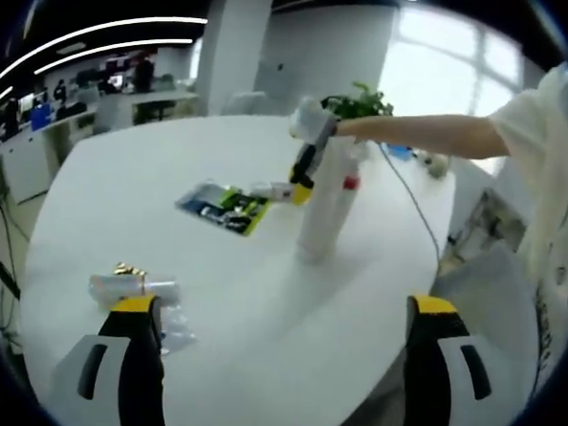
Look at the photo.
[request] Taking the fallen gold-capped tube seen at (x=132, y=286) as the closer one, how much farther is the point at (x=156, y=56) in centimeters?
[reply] About 272.5 cm.
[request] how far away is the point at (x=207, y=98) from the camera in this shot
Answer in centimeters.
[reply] The point at (x=207, y=98) sits about 236.1 cm away.
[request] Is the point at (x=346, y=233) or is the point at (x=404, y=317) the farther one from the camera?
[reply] The more distant is the point at (x=346, y=233).
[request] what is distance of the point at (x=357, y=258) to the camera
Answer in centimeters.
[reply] That's 32.7 cm.
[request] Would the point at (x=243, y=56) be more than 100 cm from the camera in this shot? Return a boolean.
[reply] True
